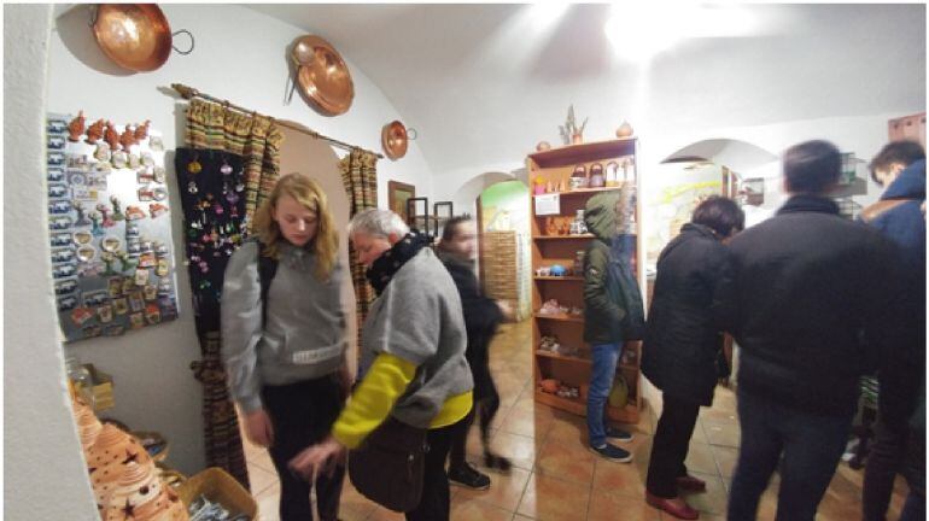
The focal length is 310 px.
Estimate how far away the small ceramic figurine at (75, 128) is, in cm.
96.2
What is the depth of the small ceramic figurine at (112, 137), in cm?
103.2
